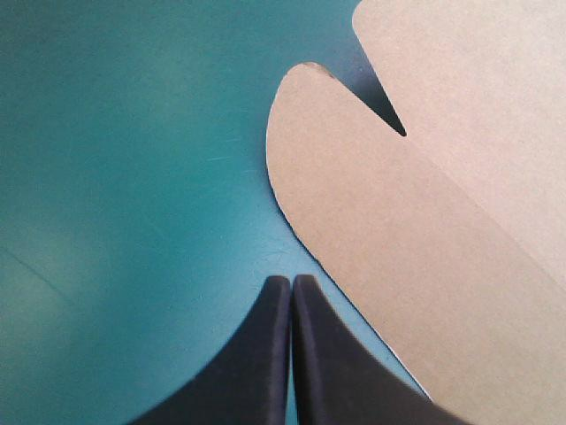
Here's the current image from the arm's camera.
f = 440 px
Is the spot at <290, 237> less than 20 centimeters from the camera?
nope
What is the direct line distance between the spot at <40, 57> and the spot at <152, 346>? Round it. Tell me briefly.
Somewhere around 26 centimeters.
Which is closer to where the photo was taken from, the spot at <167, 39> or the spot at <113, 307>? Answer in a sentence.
I'd say the spot at <113, 307>.
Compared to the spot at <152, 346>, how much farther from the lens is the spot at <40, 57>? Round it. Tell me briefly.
9 centimeters more distance.
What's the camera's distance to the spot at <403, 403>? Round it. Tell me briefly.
Roughly 6 centimeters from the viewpoint.
